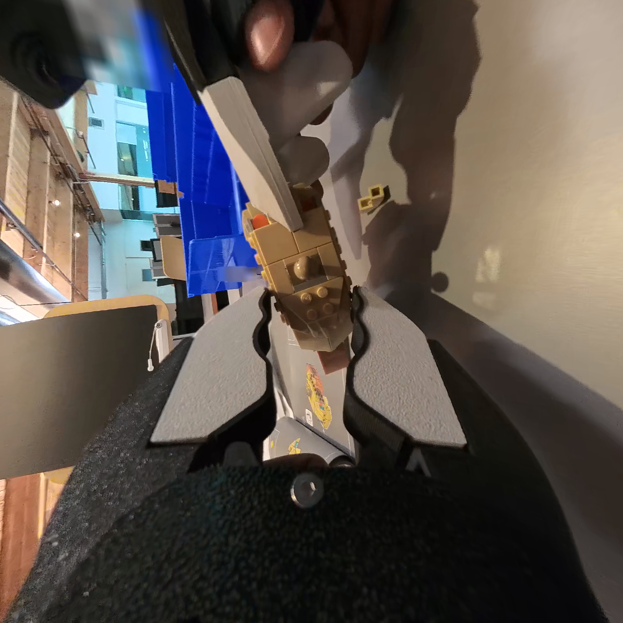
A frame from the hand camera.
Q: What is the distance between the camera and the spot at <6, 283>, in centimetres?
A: about 308.0 cm
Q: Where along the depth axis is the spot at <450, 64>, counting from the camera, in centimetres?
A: about 11.8 cm
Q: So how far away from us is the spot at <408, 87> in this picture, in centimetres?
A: about 13.9 cm
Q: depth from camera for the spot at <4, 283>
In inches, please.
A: about 120.5 in
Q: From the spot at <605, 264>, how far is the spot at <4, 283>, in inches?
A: about 187.0 in
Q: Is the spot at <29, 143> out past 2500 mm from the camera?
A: yes
